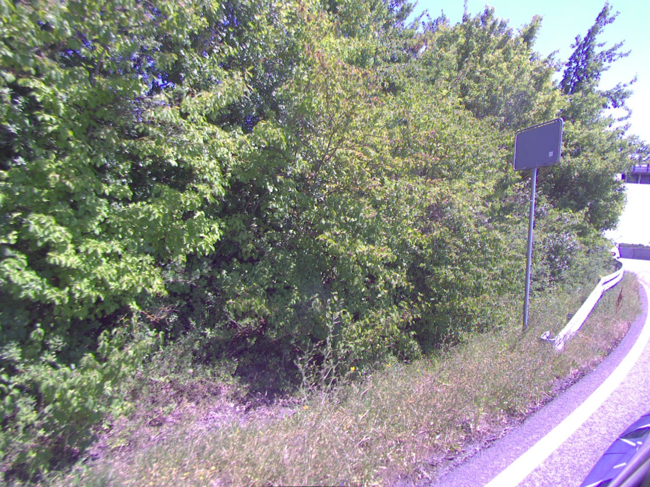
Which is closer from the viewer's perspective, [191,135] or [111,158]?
[111,158]

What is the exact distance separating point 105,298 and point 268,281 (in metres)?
2.00

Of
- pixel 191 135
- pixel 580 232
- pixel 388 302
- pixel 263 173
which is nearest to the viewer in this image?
pixel 191 135

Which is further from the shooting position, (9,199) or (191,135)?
(191,135)

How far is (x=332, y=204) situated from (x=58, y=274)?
8.81ft

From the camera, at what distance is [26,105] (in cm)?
337

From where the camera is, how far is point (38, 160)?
369 cm

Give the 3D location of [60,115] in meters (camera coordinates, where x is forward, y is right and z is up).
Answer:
(3.49, -2.36, 1.11)

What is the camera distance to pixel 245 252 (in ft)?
18.0

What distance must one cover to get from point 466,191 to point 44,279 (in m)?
5.93

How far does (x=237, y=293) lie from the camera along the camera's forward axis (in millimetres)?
5141

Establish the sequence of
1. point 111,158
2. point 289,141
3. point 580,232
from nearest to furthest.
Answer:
1. point 111,158
2. point 289,141
3. point 580,232

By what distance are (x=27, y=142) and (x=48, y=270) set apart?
108 centimetres

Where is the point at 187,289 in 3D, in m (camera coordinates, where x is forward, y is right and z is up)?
(5.67, -1.97, -0.63)

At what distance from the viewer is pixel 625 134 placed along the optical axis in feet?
47.0

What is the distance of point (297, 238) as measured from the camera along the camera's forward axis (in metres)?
5.16

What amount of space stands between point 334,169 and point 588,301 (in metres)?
5.00

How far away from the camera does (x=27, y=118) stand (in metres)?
3.52

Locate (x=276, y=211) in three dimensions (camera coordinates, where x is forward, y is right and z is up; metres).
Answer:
(4.75, -0.58, 0.36)

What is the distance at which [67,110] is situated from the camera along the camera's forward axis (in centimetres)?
353

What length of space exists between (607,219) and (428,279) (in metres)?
12.5

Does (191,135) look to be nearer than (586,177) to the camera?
Yes

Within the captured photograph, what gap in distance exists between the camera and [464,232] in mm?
5977
